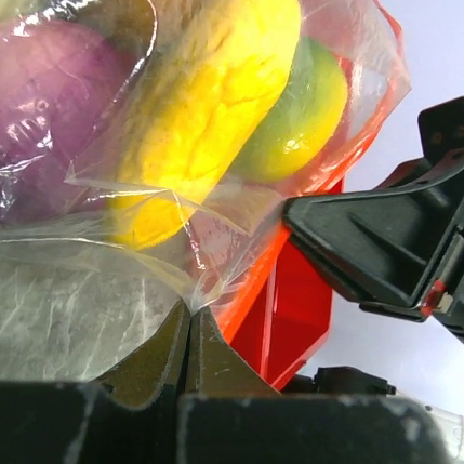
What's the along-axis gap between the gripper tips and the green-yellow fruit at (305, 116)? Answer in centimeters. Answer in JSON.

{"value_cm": 8.8}

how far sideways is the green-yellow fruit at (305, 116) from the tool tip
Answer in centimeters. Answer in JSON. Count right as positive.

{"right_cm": 4.6}

